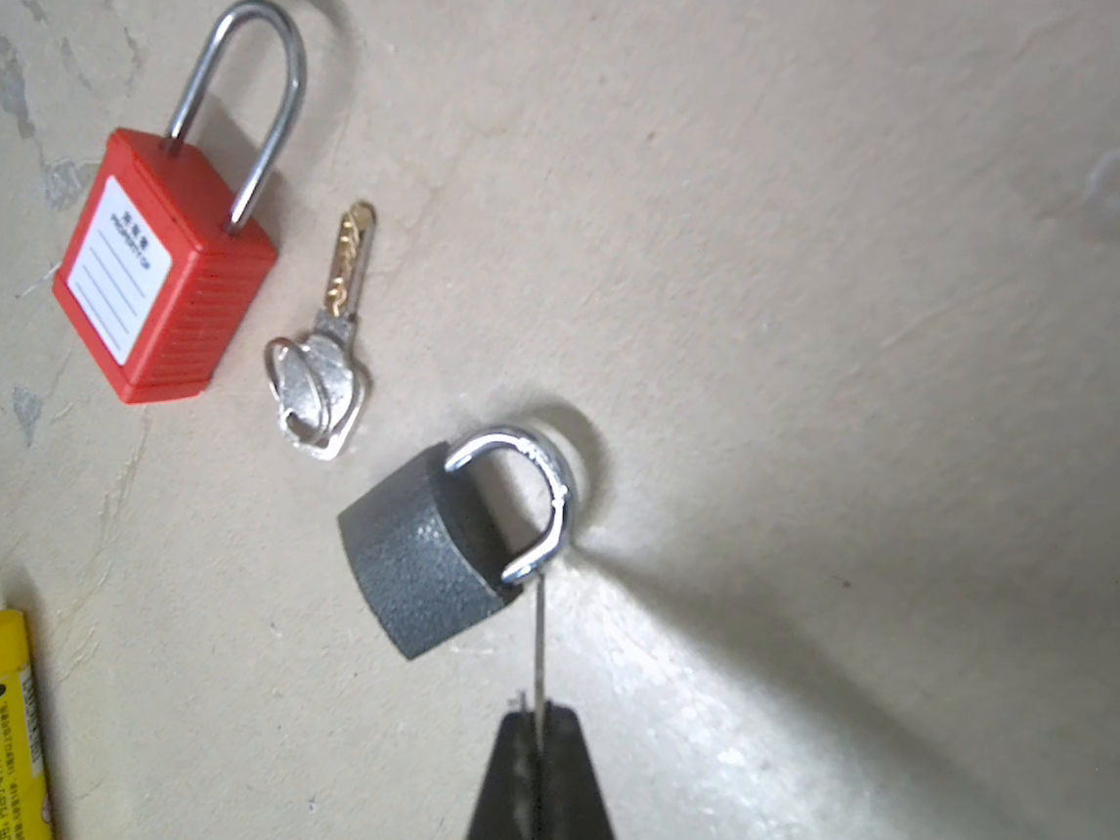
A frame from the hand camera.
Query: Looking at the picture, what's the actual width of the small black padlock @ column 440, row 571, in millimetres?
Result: 31 millimetres
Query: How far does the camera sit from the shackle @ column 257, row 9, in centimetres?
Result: 13.3 centimetres
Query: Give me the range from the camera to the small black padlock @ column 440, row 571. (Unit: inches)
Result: 4.9 inches
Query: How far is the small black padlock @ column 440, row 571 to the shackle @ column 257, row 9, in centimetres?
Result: 11.1 centimetres
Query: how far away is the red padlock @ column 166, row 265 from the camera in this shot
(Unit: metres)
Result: 0.140 metres
